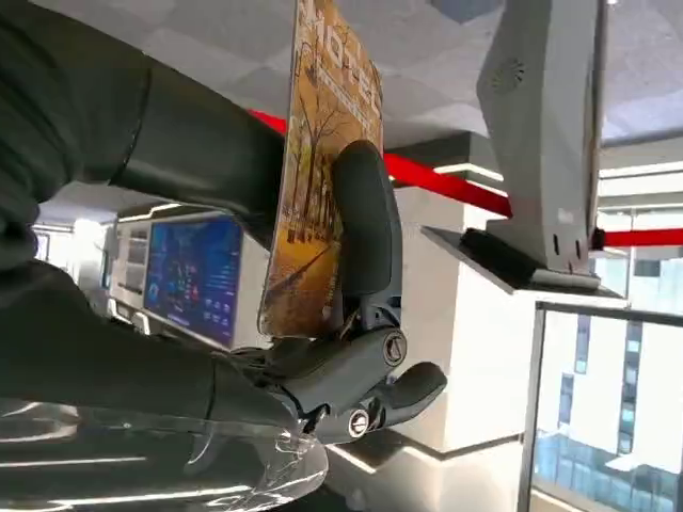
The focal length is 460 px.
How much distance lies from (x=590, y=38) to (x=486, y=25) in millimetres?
810

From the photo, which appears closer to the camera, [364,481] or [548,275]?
[548,275]

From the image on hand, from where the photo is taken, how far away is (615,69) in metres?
2.152

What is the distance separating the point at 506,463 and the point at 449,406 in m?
0.969

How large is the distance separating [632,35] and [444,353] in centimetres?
221.1

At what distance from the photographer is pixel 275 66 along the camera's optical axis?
2.574 meters

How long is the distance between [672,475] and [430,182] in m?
3.479

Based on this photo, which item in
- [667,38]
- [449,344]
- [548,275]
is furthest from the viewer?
[449,344]

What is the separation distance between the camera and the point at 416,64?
2.332 meters

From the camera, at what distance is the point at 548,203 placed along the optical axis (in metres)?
1.064

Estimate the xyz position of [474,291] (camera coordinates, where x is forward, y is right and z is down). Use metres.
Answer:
(3.404, 0.993, 0.267)

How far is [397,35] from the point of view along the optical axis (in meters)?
2.079

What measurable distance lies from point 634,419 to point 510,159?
325.0 centimetres

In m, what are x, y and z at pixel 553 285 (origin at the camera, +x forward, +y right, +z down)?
(1.022, 0.480, 0.067)

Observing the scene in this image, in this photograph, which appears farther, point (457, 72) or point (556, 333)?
point (556, 333)

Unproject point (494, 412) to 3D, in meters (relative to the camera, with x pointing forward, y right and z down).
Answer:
(3.604, 1.220, 1.245)

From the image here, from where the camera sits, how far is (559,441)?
380.8 cm

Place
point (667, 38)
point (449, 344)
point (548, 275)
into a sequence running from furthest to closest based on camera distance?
point (449, 344)
point (667, 38)
point (548, 275)

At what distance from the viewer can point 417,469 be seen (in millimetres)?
3359

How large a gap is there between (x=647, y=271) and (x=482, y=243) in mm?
3051

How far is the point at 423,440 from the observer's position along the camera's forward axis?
334.9cm

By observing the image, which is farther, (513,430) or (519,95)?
(513,430)

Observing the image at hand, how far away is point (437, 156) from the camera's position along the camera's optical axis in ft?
11.765
